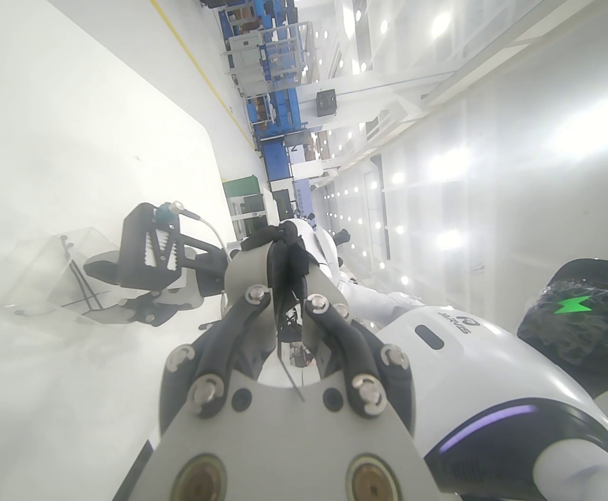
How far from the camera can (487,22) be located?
10.703ft

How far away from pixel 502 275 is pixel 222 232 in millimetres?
5017

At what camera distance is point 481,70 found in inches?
137.16

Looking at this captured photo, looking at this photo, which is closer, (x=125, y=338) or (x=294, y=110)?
(x=125, y=338)

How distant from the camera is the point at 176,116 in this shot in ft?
1.875

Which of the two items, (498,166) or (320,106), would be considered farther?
(320,106)

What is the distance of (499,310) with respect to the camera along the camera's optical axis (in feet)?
12.717

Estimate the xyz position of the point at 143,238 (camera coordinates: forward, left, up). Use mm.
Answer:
(160, 112, 8)

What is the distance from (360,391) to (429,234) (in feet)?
19.049

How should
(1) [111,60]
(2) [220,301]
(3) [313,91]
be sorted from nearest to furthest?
(1) [111,60] → (2) [220,301] → (3) [313,91]

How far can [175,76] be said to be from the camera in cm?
201.8

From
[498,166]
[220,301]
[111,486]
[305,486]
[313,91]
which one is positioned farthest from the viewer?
[313,91]

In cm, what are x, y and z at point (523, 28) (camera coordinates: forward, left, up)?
(286.7, -312.9, 298.1)

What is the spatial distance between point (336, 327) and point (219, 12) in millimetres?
5626

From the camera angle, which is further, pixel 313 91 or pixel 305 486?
pixel 313 91

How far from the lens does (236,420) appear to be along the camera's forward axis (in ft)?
0.188

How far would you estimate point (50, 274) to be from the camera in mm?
228

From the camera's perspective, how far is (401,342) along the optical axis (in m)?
0.433

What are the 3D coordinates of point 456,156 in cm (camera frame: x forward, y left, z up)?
(414.4, -320.8, 180.0)

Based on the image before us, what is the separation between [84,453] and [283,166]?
19.180 feet

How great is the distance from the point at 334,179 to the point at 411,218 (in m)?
2.456

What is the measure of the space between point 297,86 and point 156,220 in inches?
220.13

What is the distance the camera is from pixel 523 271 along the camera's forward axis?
3504mm
